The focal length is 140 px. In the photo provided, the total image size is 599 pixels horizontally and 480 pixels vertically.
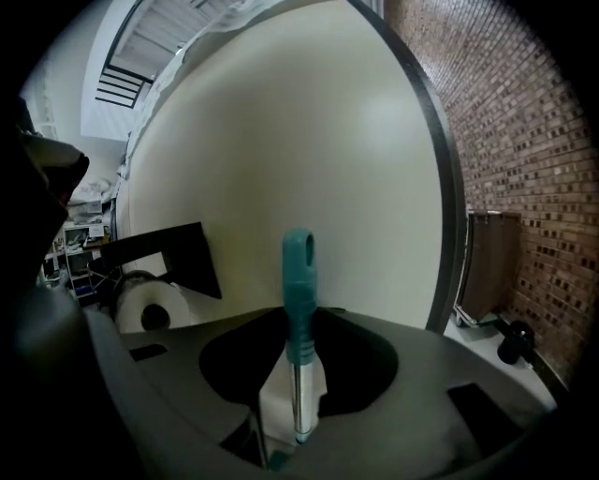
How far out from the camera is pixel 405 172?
0.233 feet

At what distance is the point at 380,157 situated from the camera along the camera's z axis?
7.5cm

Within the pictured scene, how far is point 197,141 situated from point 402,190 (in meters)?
0.218

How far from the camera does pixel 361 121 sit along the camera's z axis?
0.075 meters

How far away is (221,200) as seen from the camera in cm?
12.2

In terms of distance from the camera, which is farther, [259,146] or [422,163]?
[259,146]

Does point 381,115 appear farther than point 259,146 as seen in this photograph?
No

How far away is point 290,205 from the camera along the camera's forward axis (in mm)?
99

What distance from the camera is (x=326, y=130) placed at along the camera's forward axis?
0.275 ft

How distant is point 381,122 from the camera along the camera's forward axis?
0.071 m

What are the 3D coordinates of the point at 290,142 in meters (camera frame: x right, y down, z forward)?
(-0.008, -0.072, 0.093)

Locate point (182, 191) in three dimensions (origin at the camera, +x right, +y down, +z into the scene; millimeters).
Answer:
(-152, -61, 146)

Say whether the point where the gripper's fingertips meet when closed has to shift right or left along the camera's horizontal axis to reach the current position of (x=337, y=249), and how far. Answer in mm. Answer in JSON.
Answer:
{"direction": "right", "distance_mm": 31}

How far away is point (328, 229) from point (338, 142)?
2.35 inches

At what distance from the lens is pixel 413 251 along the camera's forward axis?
0.075 meters

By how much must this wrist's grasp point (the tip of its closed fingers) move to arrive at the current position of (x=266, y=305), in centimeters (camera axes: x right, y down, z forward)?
(-2.3, 0.5, 0.8)

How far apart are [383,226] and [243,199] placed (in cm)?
10.7

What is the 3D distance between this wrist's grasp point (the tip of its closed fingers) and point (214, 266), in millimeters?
93

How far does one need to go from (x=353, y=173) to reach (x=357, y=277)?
67mm

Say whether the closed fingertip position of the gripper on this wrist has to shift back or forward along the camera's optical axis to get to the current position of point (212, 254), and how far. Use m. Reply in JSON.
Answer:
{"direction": "forward", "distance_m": 0.031}

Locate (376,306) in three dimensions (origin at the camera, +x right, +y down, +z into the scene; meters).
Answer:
(0.052, 0.046, 0.085)

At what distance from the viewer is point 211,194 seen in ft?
0.415

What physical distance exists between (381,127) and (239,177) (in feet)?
0.380

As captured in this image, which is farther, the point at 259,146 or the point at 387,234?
the point at 259,146

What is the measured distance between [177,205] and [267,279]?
0.166 m
